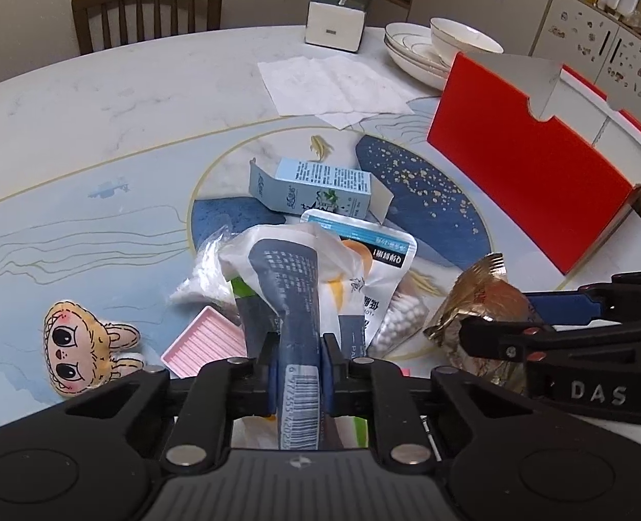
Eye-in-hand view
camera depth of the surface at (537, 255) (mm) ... 309
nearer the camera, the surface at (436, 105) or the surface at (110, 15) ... surface at (436, 105)
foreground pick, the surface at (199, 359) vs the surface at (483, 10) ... surface at (199, 359)
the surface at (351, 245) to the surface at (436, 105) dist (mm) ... 329
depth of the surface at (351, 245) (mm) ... 228
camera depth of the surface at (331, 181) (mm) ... 269
